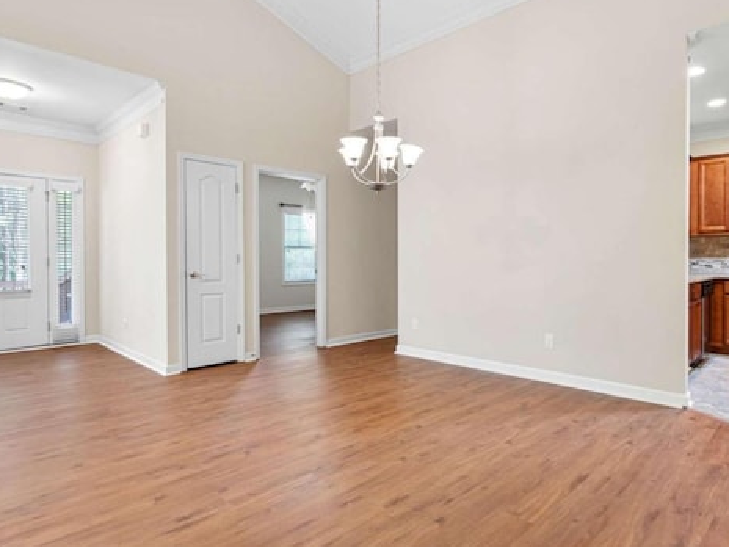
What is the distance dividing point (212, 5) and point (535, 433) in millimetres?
5233

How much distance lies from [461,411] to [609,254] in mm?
1830

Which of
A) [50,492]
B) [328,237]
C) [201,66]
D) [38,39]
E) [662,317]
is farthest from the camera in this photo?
[328,237]

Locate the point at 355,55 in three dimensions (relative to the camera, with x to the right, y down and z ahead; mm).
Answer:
(-97, -2861, 5996)

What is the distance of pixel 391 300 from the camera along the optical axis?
7.07 meters

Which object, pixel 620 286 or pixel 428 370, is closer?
pixel 620 286

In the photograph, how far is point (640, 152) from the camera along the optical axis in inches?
137

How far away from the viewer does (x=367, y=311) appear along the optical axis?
22.1 ft

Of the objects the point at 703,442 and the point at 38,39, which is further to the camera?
the point at 38,39

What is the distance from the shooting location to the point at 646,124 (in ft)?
11.3

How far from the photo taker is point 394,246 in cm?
712

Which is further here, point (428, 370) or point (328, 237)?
point (328, 237)

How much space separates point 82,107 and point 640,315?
21.3 ft

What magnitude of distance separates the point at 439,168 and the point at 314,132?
184 cm

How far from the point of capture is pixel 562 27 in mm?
3939

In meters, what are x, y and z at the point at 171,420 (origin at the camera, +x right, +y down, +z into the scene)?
(-1.40, 1.09, 3.62)

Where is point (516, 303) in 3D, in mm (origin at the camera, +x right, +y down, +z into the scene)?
(1523, 295, 4411)

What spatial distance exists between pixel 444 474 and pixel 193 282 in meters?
3.58

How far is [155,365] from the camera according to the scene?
520cm

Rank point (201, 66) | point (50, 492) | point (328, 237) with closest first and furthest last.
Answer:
point (50, 492)
point (201, 66)
point (328, 237)

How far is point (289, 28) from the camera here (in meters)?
5.67

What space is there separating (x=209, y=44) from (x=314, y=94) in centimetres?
136

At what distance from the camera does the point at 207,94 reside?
5.11 meters
